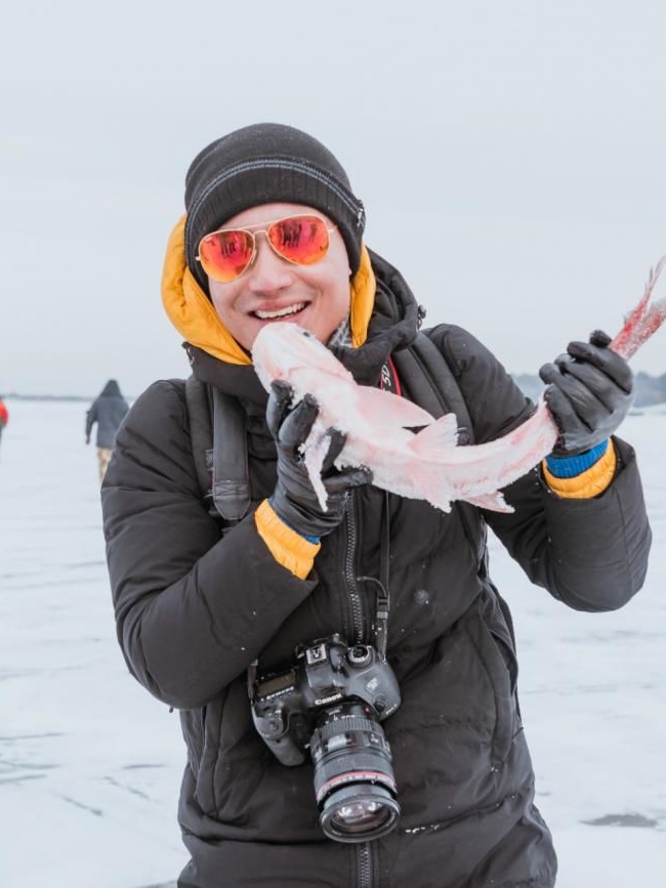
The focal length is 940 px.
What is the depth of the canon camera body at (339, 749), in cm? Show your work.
Endpoints: (335, 636), (337, 842)
Actual size ≈ 37.0 cm
Size in the image = √((337 - 335)² + (842 - 636)²) = 206 px
Distance from the camera = focal length × actual size / size in the image = 940 × 37.0 / 206 = 168.8 cm
